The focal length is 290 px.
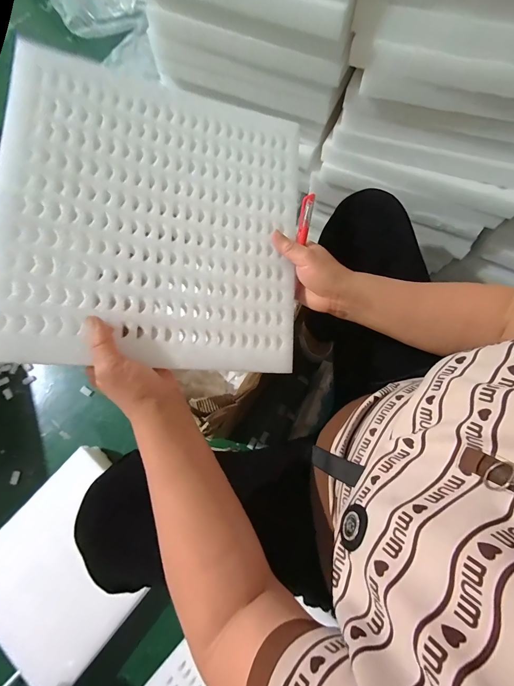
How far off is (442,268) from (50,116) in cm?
73.3

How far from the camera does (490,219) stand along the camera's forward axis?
49.5cm

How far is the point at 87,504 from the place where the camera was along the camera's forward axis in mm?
371

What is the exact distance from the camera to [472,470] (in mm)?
216

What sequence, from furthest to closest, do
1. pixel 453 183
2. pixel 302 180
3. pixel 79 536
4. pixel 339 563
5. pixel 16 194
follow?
pixel 302 180
pixel 453 183
pixel 79 536
pixel 16 194
pixel 339 563

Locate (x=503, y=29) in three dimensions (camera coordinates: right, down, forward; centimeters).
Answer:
(27.8, -35.4, 31.4)

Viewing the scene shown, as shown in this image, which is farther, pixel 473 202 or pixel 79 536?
pixel 473 202

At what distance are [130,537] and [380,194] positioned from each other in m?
0.604

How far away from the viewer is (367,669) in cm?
16.5

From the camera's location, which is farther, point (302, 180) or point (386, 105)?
point (302, 180)

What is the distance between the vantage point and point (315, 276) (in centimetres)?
35.1

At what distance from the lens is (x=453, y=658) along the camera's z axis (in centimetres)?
14.2

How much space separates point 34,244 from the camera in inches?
11.65

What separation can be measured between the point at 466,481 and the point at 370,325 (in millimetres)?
211

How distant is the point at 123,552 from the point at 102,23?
186.7cm

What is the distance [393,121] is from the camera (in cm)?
44.0

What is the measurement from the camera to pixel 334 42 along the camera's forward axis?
366 mm

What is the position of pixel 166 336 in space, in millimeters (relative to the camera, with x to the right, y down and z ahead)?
(-103, -8, 340)

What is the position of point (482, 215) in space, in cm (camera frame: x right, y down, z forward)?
(39.1, -22.3, 49.5)

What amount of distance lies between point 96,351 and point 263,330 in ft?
0.604

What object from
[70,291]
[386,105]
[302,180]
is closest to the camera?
[70,291]

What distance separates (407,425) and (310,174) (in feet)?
1.733

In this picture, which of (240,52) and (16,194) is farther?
(240,52)
